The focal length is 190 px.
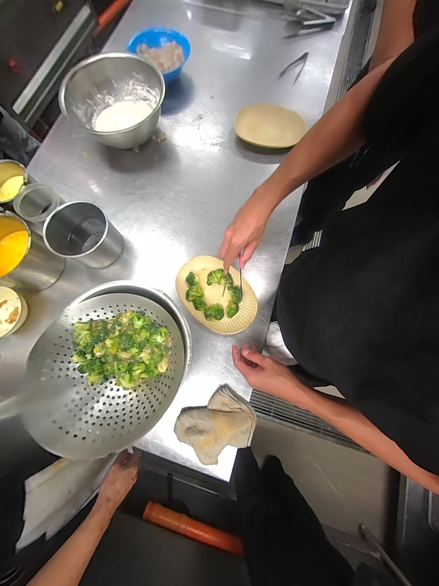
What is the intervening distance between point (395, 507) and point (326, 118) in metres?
1.524

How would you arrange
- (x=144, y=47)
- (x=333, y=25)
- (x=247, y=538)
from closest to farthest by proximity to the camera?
(x=247, y=538) → (x=144, y=47) → (x=333, y=25)

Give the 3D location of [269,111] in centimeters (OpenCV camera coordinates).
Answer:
(16.5, -59.9, 63.0)

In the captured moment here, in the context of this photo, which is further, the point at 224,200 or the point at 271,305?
the point at 224,200

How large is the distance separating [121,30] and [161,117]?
78.3 centimetres

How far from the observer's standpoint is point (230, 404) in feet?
1.502

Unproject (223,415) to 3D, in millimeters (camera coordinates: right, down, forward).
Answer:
(10, 282, 439)

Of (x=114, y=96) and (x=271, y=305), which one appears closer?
(x=271, y=305)

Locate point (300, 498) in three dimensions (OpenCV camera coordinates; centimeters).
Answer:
(33.0, 83.7, 77.9)

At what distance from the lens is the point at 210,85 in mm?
716

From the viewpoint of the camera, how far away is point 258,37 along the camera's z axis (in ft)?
2.457

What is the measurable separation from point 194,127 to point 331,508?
188.6 centimetres

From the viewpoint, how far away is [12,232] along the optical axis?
0.510 metres

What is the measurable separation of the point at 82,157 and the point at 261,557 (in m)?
1.347

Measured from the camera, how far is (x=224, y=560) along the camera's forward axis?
0.704m

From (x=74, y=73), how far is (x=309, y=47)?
87.1 centimetres

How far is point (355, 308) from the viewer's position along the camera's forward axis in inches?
8.70

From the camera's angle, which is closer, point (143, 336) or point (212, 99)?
point (143, 336)

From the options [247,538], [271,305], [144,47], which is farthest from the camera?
[144,47]

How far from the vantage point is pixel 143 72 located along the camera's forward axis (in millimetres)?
595

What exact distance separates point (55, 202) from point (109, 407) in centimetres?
55.5

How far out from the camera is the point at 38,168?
2.054 feet

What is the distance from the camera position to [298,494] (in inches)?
31.61
